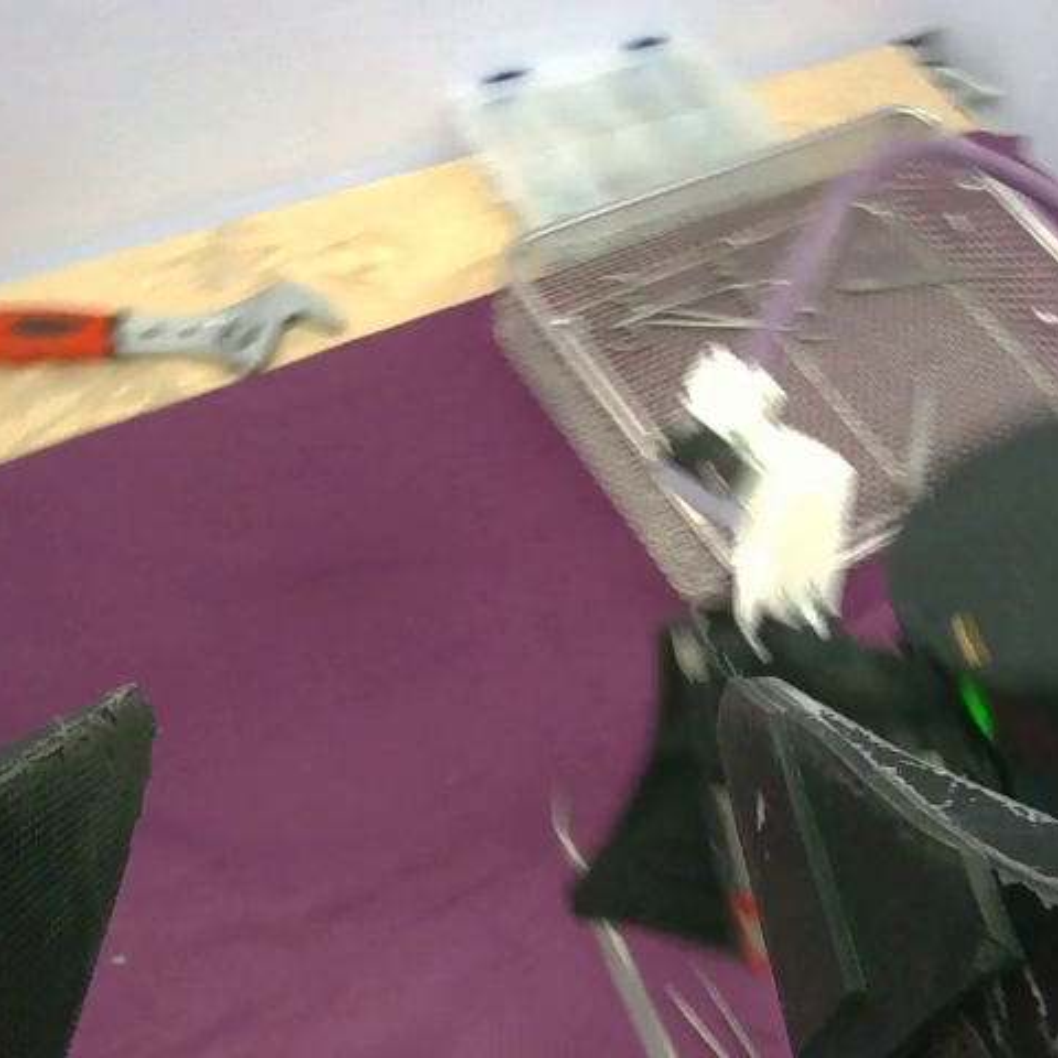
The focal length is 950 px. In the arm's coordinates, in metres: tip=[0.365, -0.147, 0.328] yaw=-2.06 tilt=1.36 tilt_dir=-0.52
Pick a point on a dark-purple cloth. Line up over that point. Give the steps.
Dark-purple cloth: pixel (327, 552)
Where the gripper would land: (385, 938)
Offset right in the picture: about -0.041 m
Offset up in the picture: about 0.186 m
Picture right, in the arm's axes = (cos(yaw), sin(yaw)) = (cos(-2.06), sin(-2.06)) = (-0.470, -0.883)
Picture up, in the arm's axes = (-sin(yaw), cos(yaw)) = (0.883, -0.470)
Move = offset right * picture right + offset up * picture up = -0.041 * (-0.470, -0.883) + 0.186 * (0.883, -0.470) = (0.184, -0.051) m
Target = tip + move = (0.365, -0.147) + (0.184, -0.051) = (0.549, -0.198) m
Length of the move = sqrt(0.184^2 + (-0.051)^2) = 0.191 m
Lined up before moving (within 0.02 m)? 0.191 >= 0.02, so no
